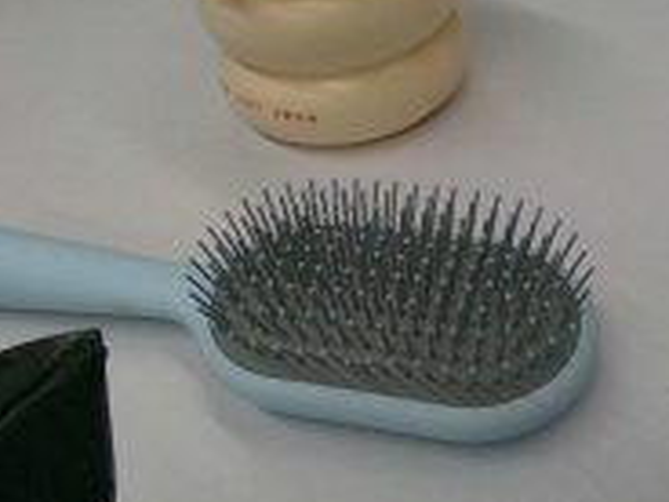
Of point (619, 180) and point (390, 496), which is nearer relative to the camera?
point (390, 496)

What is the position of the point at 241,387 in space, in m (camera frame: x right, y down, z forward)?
(-0.025, 0.038, 0.223)

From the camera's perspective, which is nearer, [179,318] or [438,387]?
[438,387]

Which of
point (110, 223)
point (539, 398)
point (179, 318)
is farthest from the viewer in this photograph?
point (110, 223)

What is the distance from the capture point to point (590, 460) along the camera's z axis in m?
0.201

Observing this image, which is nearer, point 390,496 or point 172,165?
point 390,496

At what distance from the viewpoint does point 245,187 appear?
1.017ft

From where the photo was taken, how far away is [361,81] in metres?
0.295

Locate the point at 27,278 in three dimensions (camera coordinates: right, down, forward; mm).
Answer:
(-100, 9, 270)

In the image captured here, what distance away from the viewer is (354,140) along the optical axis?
1.013 ft

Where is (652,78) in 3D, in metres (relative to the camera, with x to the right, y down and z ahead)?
(0.131, -0.071, 0.316)

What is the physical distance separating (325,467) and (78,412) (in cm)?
14.2

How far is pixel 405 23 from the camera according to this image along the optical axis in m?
0.283

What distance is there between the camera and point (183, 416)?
238mm

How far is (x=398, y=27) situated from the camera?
0.926 feet

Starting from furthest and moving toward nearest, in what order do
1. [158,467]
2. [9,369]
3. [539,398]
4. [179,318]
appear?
1. [179,318]
2. [158,467]
3. [539,398]
4. [9,369]

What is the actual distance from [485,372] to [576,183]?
105mm

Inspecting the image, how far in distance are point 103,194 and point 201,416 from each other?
0.124 metres

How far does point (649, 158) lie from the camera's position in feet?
0.922

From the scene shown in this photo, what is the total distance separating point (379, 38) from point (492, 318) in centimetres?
12.0

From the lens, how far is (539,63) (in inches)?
13.28

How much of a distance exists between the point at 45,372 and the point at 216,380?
167 millimetres

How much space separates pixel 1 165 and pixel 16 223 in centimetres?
4.4
